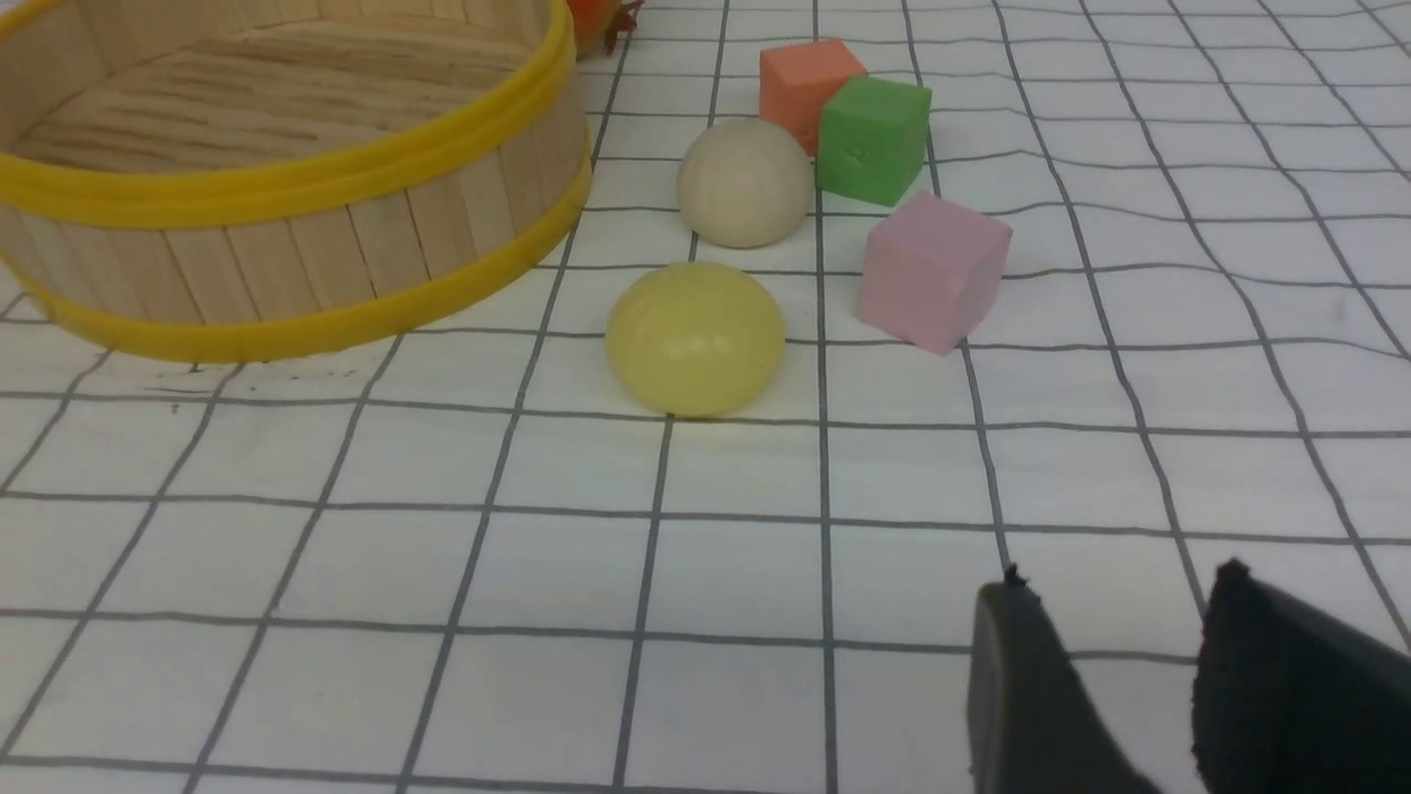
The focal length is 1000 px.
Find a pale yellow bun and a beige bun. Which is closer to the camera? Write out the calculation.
Pale yellow bun: at (695, 336), depth ≈ 28.6 cm
Beige bun: at (744, 182), depth ≈ 35.0 cm
Comparison: 28.6 < 35.0
Answer: pale yellow bun
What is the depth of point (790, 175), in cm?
35.7
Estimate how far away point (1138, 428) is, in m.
0.296
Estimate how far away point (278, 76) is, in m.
0.417
